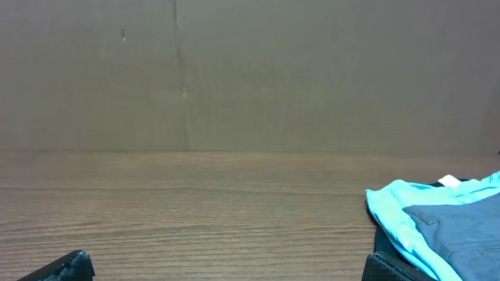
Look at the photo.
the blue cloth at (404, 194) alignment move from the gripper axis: right 26.9 centimetres and down 16.0 centimetres
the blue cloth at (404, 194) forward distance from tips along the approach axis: 31.1 centimetres
